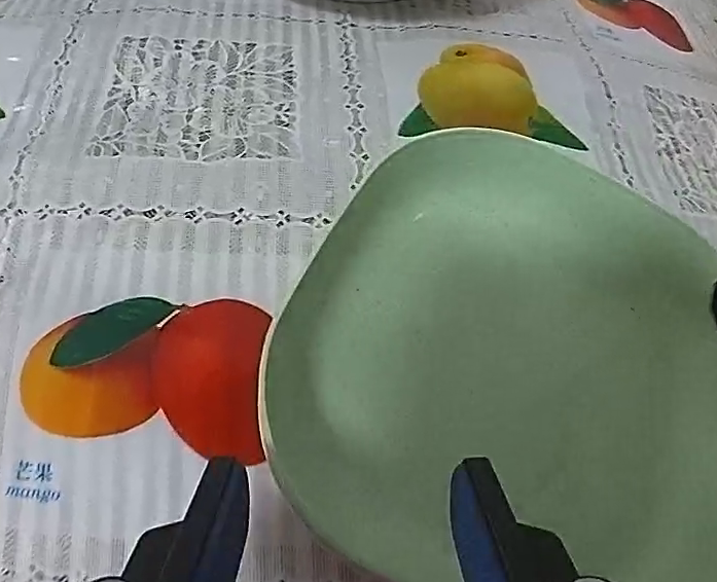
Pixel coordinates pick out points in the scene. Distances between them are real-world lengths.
Going straight from the spot at pixel <455, 315> to the spot at pixel <294, 143> covers 9.1 cm.
Between the spot at pixel <294, 143> and the spot at pixel <271, 564>, the one lying at greater depth is the spot at pixel <294, 143>.
Checking the spot at pixel <206, 513> against the spot at pixel <408, 412>, the one with less depth is the spot at pixel <206, 513>.
The z-distance from the camera to the spot at pixel <491, 315> is 19.2 cm.
In the real scene, the spot at pixel <408, 412> and the spot at pixel <271, 564> are separated by 5.6 cm, point to point.
